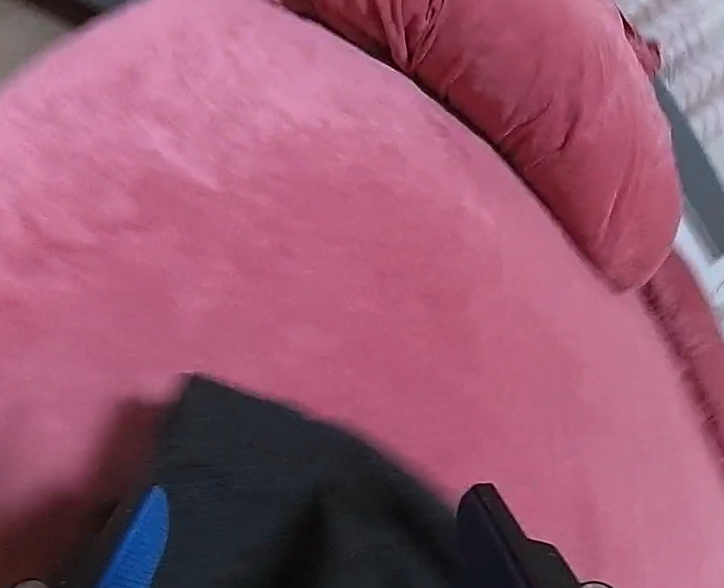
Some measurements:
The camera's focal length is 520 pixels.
(1) Is the camera closer to the spot at pixel column 568, row 394 than to the spot at pixel column 651, row 36?
Solution: Yes.
(2) Find the distance between the spot at pixel column 112, row 250 and the spot at pixel column 568, row 394. Round it. Tell me briefly.
Solution: About 0.42 m, straight-line.
(3) Less than 0.12 m from the camera: is that where the spot at pixel column 312, row 355 is?
Solution: No.
(4) Can you tell me whether the spot at pixel column 112, row 250 or the spot at pixel column 668, row 380 is closer to the camera? Tell me briefly.
Solution: The spot at pixel column 112, row 250 is closest.
